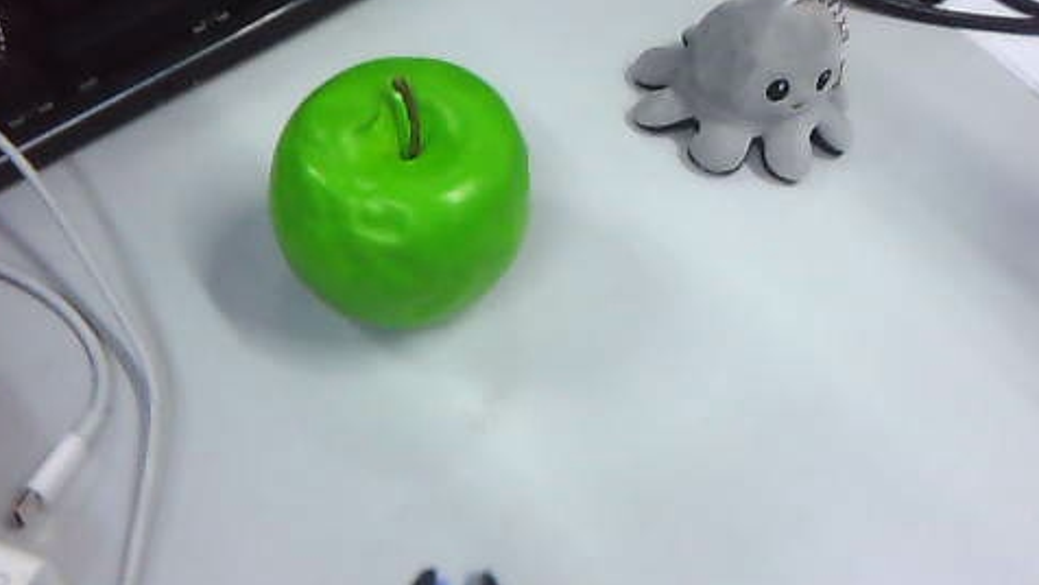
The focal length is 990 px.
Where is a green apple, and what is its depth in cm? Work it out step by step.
Location: (400, 166)
Edges: (399, 57), (399, 326)
Size in the image = 326 - 57 = 269 px
True size ≈ 8.1 cm
Depth = focal length · true size / size in the image = 990 · 8.1 / 269 = 29.8 cm
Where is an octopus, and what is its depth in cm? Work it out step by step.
Location: (749, 75)
Edges: (649, 92), (839, 80)
Size in the image = √((839 - 649)² + (92 - 80)²) = 190 px
True size ≈ 7.5 cm
Depth = focal length · true size / size in the image = 990 · 7.5 / 190 = 39.1 cm
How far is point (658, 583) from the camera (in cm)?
28.5
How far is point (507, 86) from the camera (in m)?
0.41
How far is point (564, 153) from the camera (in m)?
0.39
